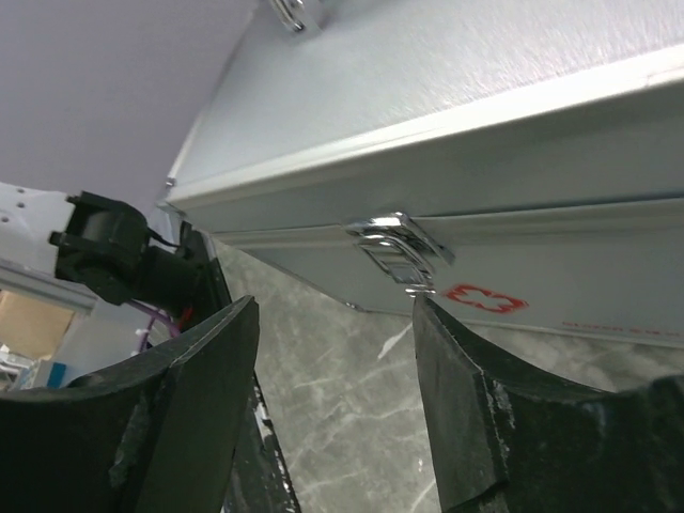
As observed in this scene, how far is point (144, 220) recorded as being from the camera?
43.2 cm

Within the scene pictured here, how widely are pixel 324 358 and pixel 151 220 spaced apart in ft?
1.690

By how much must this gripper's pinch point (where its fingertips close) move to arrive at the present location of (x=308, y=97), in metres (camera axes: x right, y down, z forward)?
(-0.010, -0.074, 0.001)

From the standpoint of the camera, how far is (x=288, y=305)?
0.371 m

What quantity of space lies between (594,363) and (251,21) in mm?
261

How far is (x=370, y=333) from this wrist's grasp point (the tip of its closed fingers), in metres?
0.152

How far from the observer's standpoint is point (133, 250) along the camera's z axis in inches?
15.93

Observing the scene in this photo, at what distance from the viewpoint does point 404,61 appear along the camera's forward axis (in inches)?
4.70

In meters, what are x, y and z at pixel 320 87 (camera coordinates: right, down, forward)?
(-0.011, -0.059, 0.148)

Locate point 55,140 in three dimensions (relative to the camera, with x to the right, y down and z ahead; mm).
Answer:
(-425, -164, 600)

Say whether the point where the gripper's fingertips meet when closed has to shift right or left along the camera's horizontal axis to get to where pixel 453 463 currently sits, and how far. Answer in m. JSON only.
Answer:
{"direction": "right", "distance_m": 0.028}

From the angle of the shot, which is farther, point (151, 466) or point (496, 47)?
point (496, 47)

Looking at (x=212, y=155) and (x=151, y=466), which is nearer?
(x=151, y=466)

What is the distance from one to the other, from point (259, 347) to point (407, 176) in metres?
0.296

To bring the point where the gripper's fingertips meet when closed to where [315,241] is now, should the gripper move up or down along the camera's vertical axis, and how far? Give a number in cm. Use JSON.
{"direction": "up", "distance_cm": 2.4}

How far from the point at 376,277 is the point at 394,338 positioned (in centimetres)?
8.0

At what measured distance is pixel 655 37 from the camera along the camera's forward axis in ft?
0.233

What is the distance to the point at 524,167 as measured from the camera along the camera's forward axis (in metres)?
0.094

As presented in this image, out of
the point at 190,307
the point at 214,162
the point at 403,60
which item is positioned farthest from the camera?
the point at 190,307

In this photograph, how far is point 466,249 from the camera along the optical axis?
144 mm

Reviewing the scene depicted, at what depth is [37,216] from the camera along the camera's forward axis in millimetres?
367

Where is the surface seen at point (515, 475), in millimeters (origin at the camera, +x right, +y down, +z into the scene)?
(24, 32, 61)

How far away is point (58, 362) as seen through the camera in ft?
2.362

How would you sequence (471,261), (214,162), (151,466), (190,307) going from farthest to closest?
(190,307) → (214,162) → (471,261) → (151,466)

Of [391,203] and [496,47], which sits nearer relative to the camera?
[496,47]

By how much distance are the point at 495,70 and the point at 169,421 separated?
0.324 feet

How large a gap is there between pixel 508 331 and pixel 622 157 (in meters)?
0.165
